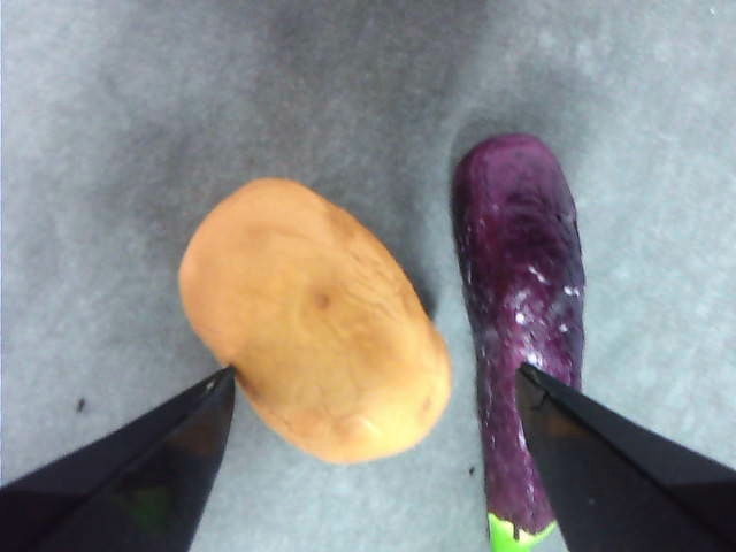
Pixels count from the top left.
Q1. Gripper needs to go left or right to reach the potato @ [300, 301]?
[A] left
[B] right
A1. [A]

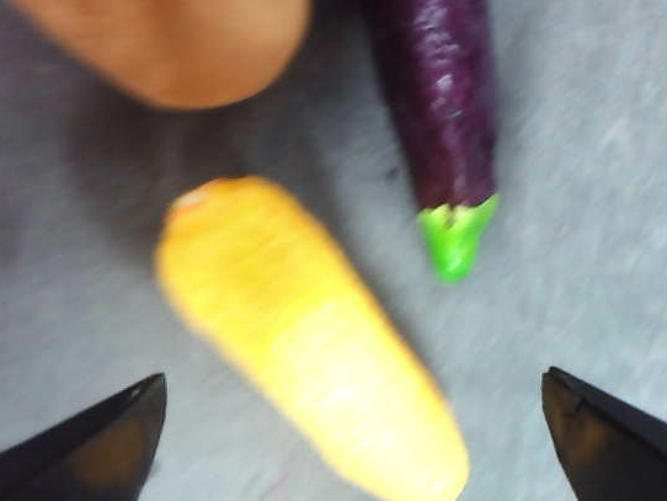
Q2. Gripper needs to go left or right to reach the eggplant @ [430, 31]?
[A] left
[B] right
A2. [B]

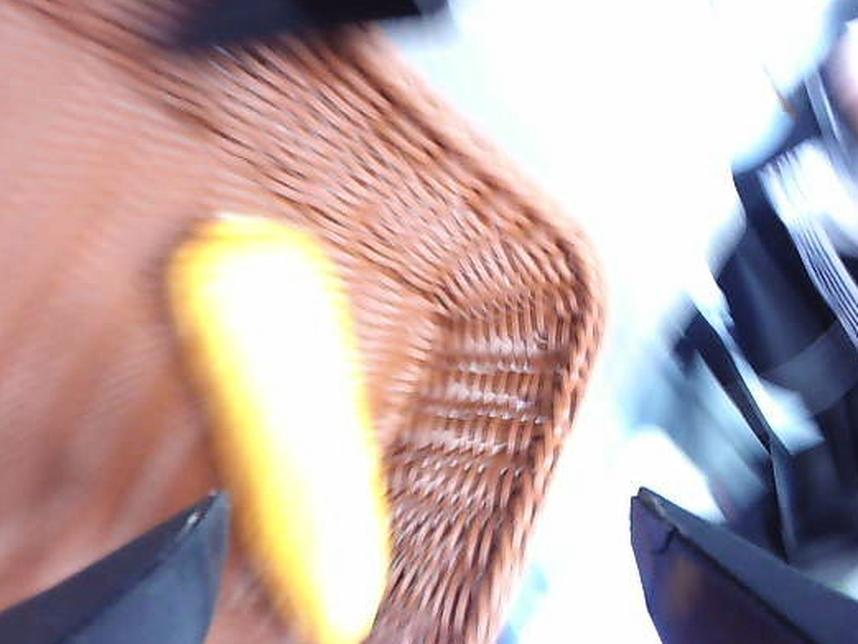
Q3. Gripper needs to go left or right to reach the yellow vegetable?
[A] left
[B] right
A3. [A]

